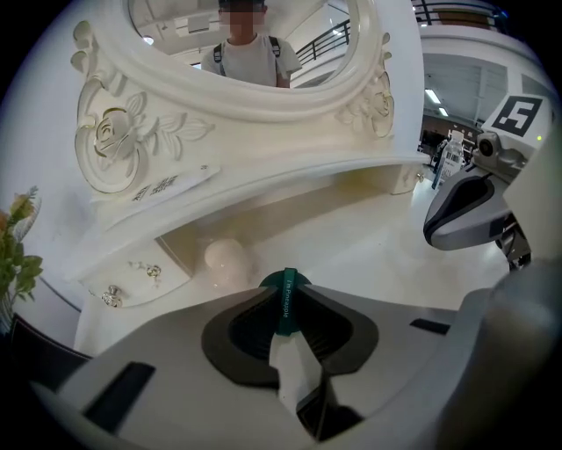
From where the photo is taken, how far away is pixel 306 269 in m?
0.136

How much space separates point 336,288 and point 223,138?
0.232 meters

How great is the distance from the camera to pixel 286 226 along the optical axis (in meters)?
0.194

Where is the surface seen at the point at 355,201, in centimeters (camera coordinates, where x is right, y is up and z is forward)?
(13.8, 4.1, 23.1)

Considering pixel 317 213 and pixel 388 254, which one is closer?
pixel 388 254

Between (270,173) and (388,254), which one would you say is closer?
(270,173)

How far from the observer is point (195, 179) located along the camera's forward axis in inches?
4.51

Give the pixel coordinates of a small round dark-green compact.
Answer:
(285, 291)

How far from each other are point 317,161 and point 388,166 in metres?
0.207

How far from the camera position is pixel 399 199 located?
0.227 meters

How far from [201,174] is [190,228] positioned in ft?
0.300

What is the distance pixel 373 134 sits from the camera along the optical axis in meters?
0.253

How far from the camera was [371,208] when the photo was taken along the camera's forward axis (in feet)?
0.689

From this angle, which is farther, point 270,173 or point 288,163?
point 288,163

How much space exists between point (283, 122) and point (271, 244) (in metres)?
0.183

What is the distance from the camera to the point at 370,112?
0.215m

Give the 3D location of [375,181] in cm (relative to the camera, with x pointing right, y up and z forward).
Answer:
(21.7, 9.7, 26.4)

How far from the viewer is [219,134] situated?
15.5cm
